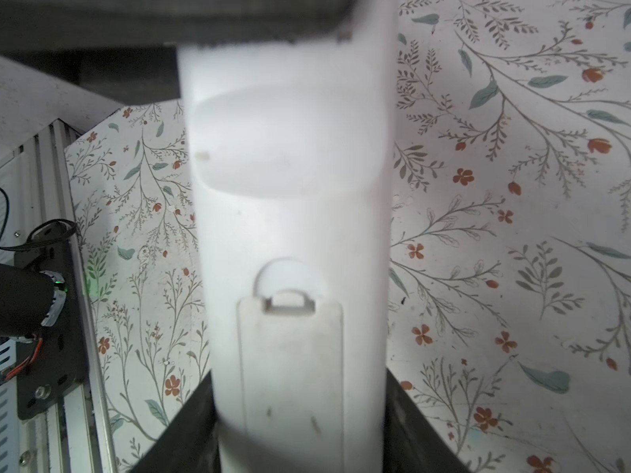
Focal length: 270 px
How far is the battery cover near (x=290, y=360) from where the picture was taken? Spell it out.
Six centimetres
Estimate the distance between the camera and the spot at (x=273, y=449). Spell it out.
Seven centimetres
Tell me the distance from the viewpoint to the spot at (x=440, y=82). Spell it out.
Twenty-nine centimetres
